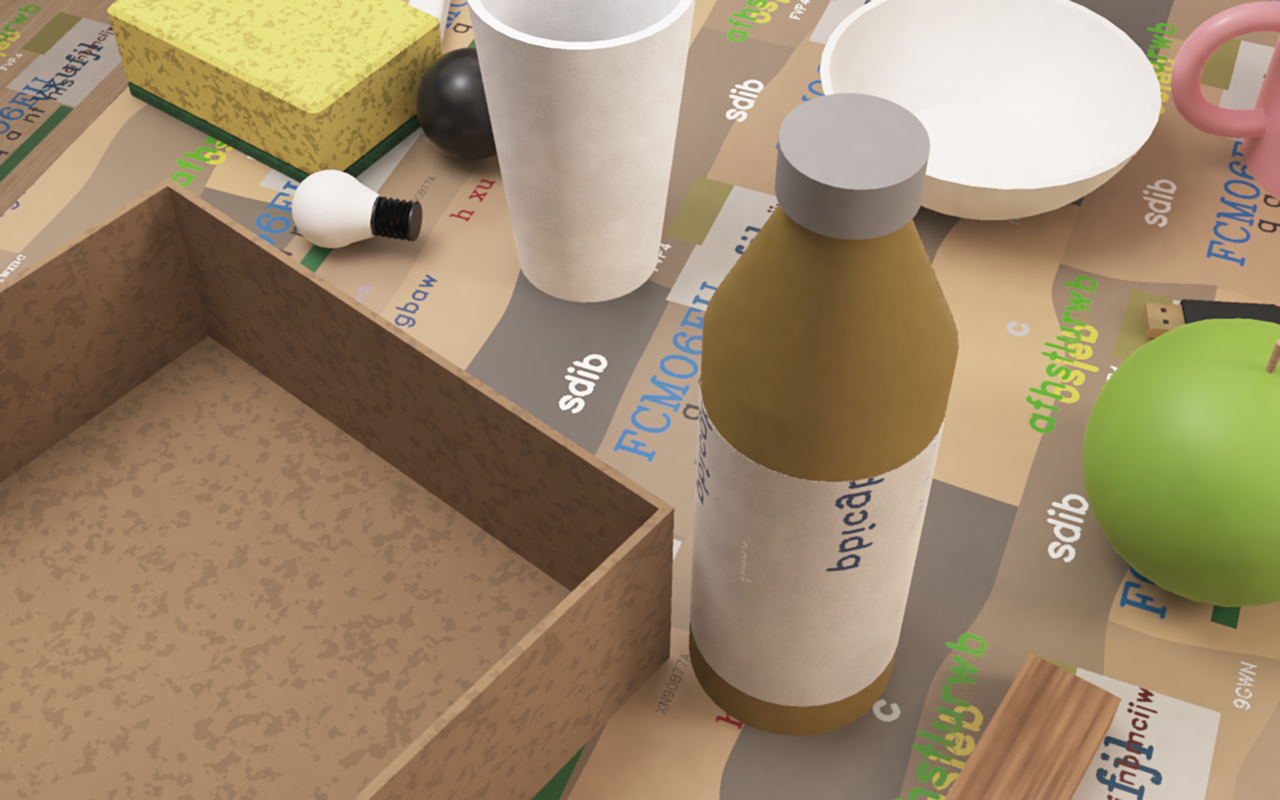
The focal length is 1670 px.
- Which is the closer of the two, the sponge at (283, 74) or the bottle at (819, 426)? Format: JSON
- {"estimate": "bottle"}
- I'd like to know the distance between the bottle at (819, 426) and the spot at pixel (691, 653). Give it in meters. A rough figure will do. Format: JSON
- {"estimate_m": 0.12}
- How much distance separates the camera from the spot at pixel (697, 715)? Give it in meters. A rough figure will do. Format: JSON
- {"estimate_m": 0.45}
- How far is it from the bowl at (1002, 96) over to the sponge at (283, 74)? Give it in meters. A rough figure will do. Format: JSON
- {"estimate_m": 0.26}
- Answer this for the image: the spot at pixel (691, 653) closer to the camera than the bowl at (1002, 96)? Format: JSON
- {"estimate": true}
